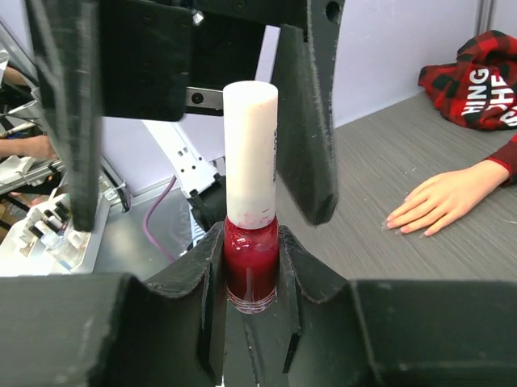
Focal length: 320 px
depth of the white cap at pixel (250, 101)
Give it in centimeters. 8.1 centimeters
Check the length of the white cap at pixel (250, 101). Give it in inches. 1.8 inches
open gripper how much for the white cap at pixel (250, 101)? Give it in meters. 0.014 meters
